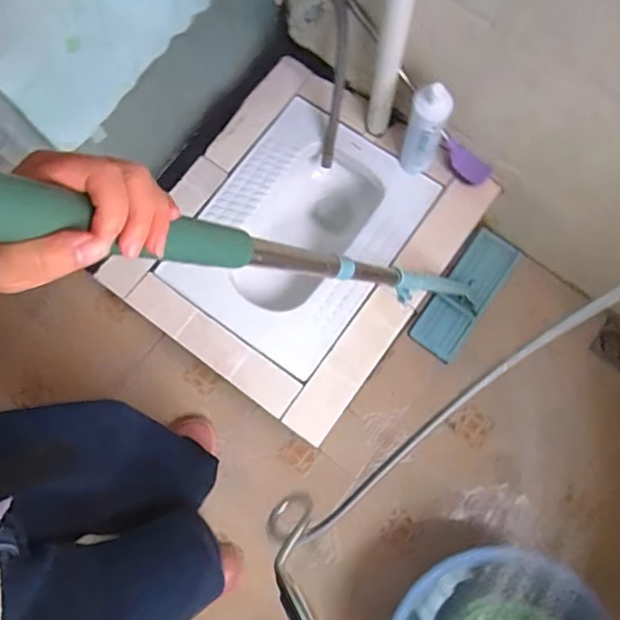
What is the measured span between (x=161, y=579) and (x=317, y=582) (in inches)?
21.00

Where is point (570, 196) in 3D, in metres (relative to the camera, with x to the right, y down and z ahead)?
(0.560, -0.243, 1.141)

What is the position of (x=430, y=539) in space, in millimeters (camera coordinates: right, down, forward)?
(280, 534, 1236)

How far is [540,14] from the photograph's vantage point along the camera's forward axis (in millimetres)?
824

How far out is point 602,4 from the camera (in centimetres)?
79.8

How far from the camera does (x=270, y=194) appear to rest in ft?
4.084

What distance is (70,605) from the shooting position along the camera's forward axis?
511mm

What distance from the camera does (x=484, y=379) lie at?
25.31 inches

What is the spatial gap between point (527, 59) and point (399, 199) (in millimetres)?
411

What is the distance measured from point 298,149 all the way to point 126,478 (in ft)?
2.658

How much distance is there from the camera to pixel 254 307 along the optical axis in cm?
117.2

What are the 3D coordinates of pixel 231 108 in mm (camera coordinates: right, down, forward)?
(-190, -489, 1291)

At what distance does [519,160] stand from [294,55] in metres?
0.566

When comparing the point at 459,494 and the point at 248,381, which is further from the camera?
the point at 459,494

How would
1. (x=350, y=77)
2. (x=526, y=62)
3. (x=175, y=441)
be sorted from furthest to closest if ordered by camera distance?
(x=350, y=77)
(x=175, y=441)
(x=526, y=62)

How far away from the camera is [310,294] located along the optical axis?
3.849 feet

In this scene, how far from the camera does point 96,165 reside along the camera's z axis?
270 mm

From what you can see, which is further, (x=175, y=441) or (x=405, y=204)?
(x=405, y=204)

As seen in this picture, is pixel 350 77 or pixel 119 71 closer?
pixel 119 71

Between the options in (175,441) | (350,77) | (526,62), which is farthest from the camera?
(350,77)

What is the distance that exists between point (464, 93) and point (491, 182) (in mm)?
240

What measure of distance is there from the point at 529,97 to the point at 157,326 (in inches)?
34.55

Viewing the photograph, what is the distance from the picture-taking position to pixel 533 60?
906 mm
